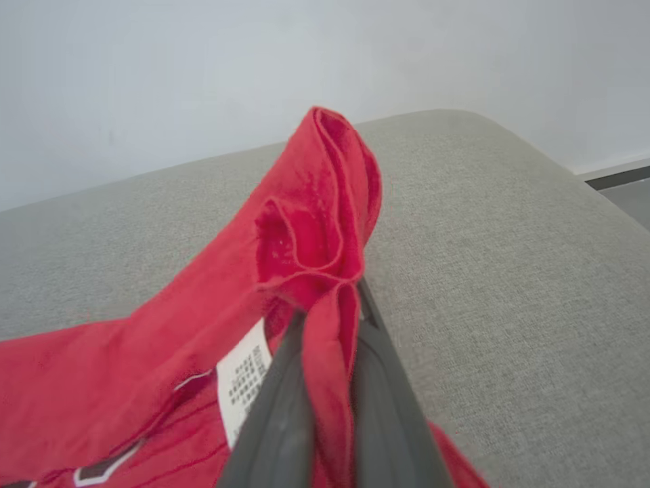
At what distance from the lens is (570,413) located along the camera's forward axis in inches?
5.37

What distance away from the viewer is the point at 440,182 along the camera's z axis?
0.290 meters

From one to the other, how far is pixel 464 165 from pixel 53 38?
50.5cm

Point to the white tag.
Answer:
(243,382)

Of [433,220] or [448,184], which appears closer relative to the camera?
[433,220]

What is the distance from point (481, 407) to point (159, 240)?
0.271m

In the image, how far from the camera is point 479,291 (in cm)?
19.3

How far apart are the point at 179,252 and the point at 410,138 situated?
0.262 meters

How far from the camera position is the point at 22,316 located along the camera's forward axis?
0.826 feet

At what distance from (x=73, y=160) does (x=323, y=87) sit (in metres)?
0.380

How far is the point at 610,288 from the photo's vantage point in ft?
0.588

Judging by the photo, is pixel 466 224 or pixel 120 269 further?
pixel 120 269

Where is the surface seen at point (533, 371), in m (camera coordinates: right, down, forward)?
(0.104, 0.063, 0.153)

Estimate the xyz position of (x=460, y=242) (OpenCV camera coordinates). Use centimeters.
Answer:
(9.6, -0.1, 22.7)

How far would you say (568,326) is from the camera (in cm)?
16.7

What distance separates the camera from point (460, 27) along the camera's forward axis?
474 millimetres

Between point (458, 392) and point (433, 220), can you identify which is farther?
point (433, 220)

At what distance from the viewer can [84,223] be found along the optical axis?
353mm
